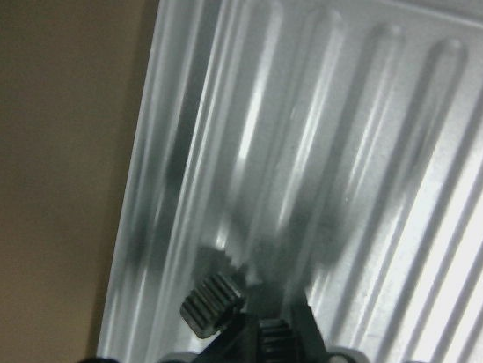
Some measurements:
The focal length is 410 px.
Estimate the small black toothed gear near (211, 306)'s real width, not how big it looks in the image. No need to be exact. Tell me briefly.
21 mm or so.
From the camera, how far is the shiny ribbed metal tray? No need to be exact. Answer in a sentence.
Its depth is about 138 mm.
